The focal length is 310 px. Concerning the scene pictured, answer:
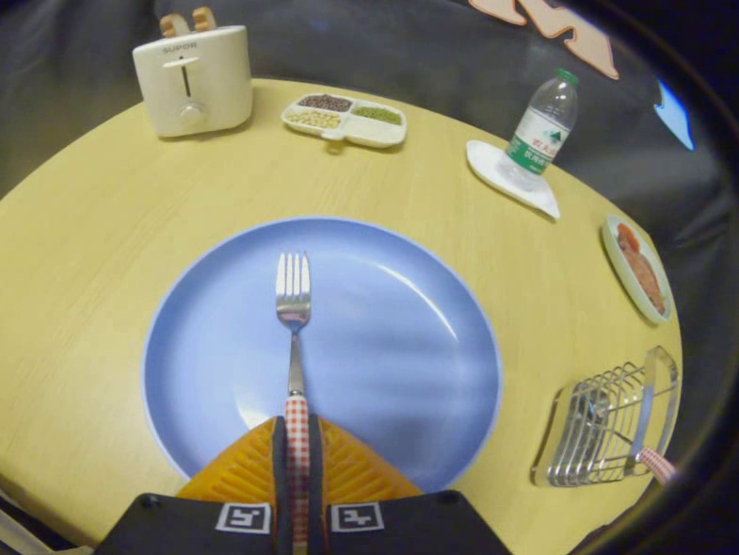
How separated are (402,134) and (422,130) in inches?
3.23

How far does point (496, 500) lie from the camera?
0.15m

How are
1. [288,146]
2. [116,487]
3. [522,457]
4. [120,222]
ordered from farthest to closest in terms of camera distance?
[288,146], [120,222], [522,457], [116,487]

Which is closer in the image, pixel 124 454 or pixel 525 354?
pixel 124 454

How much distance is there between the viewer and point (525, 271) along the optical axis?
274 mm

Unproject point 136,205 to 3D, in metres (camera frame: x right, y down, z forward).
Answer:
(-0.209, -0.083, 0.219)

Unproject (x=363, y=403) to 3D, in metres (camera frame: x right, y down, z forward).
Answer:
(0.000, 0.083, 0.165)

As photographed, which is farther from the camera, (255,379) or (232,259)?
(232,259)

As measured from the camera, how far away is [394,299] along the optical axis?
0.21m

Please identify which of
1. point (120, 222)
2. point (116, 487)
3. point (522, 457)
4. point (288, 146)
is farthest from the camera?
point (288, 146)

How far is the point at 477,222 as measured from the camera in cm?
29.8

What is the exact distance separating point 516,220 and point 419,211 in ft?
0.42

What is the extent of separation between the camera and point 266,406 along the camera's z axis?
0.15 metres

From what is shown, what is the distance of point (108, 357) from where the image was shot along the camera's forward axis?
0.14 m

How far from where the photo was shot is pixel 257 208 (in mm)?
244

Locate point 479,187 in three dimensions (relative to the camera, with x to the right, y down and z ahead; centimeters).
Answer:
(13.8, -12.3, 34.4)

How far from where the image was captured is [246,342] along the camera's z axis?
0.548 feet

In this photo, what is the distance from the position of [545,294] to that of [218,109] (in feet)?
1.35

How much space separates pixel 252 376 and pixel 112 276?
0.480 ft

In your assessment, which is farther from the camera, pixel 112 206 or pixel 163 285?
pixel 112 206

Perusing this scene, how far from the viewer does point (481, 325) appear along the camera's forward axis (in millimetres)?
192

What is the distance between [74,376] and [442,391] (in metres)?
0.25

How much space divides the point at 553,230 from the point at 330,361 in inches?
12.99
